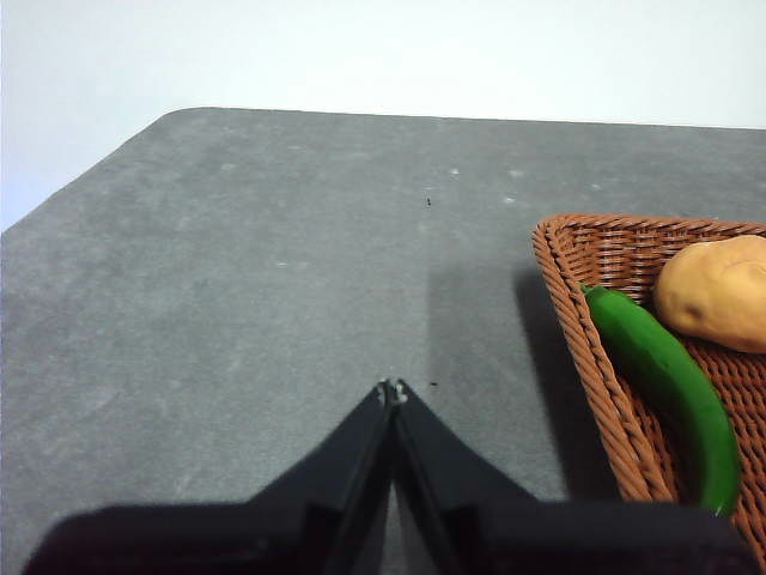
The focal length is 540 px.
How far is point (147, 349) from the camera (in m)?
0.325
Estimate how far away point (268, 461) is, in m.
0.260
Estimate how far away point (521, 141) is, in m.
0.666
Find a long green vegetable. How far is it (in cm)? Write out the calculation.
Position in the image: (664, 383)
Edges: (649, 404), (705, 375)
Size in pixels = √((705 − 649)² + (404 − 375)²) = 63 px
Physical size ≈ 3.1 cm
Depth = focal length × physical size / size in pixels = 540 × 3.1 / 63 = 26.6 cm
